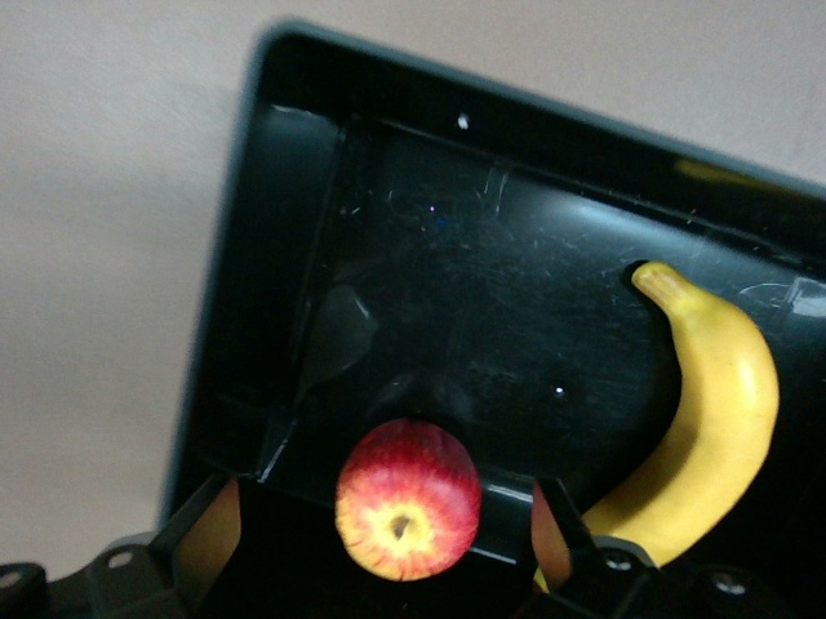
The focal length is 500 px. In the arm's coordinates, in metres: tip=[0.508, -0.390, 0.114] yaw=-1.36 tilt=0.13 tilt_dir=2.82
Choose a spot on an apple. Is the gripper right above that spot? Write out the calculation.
Apple: at (408, 490)
Where the gripper would land: (412, 385)
Gap right in the image ≈ 0.004 m
Gap up in the image ≈ -0.026 m
Image right, in the arm's axes = (cos(yaw), sin(yaw)) = (cos(-1.36), sin(-1.36)) = (0.209, -0.978)
Image up, in the arm's axes = (-sin(yaw), cos(yaw)) = (0.978, 0.209)
Move = gap right × image right + gap up × image up = 0.004 × (0.209, -0.978) + (-0.026) × (0.978, 0.209) = (-0.025, -0.009) m
Goal = tip + move = (0.508, -0.390) + (-0.025, -0.009) = (0.483, -0.399) m
Distance to move = √((-0.025)² + (-0.009)²) = 0.027 m
Lined up (within 0.02 m)? 0.027 ≥ 0.02, so no
